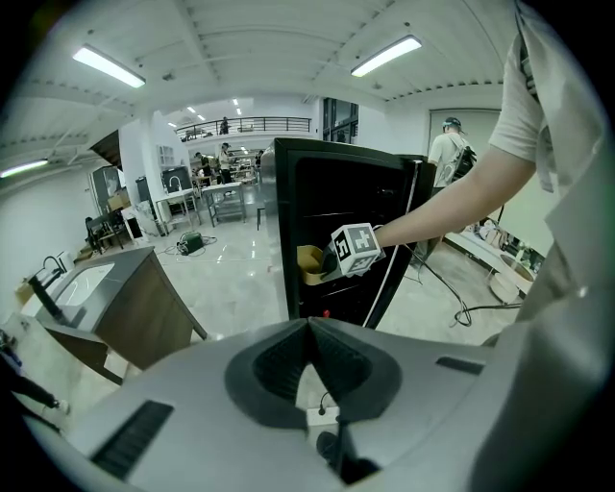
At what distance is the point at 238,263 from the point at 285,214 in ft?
5.28

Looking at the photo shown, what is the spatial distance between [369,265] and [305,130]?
690.8 centimetres

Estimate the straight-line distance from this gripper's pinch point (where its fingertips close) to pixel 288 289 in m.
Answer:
0.28

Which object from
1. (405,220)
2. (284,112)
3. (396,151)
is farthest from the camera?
(284,112)

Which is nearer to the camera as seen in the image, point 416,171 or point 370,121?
point 416,171

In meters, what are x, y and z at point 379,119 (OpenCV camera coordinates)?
(1.797, -3.192, 2.735)

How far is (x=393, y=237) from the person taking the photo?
0.27 meters

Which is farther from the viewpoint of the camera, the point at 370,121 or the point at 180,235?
the point at 370,121

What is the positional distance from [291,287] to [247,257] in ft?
5.13

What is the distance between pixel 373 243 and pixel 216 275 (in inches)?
66.00

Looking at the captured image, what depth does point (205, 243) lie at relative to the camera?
2.05 meters

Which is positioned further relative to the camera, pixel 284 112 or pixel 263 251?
pixel 284 112

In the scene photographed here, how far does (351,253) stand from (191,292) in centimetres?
163.6

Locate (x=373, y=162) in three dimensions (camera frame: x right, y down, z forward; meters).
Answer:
(0.143, -0.182, 0.274)

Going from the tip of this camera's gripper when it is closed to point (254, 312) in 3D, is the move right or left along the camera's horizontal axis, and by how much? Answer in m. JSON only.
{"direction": "left", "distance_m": 0.442}

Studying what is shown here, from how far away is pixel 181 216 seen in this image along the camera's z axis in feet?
8.41

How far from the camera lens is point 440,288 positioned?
1250 millimetres

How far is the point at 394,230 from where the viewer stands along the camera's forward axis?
261mm

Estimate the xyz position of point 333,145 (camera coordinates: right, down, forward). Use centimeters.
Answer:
(4.9, -18.6, 23.4)

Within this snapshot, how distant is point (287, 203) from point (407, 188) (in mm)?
349

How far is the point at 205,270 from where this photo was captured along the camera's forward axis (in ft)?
4.96

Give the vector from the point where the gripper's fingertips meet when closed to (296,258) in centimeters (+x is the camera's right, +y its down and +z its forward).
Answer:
(-3.3, -2.7, 22.0)

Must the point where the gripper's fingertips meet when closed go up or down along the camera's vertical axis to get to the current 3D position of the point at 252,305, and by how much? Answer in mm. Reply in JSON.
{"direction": "down", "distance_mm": 450}

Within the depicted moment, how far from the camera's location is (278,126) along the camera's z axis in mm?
4805

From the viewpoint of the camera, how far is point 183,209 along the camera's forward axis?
8.047 ft

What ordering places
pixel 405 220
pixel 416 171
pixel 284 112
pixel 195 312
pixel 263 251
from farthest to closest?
pixel 284 112 → pixel 263 251 → pixel 195 312 → pixel 416 171 → pixel 405 220

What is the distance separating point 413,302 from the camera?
1.14m
